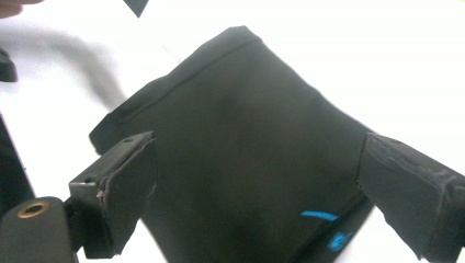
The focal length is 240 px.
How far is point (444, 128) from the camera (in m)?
0.211
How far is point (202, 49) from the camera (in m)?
0.251
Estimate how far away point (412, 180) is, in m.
0.068
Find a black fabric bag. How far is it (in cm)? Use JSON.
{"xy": [259, 201], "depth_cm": 17.8}
